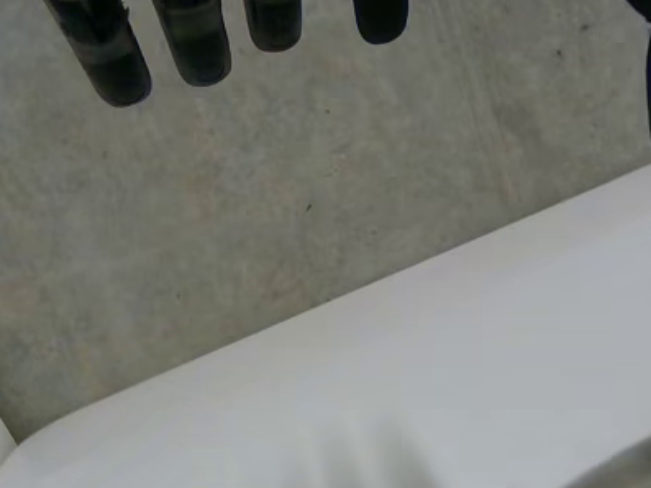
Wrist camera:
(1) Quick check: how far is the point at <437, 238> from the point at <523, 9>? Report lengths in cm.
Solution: approx. 25.4 centimetres
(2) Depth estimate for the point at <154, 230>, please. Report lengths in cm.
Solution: approx. 65.4 centimetres
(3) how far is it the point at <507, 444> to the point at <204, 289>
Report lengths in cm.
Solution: approx. 42.1 centimetres
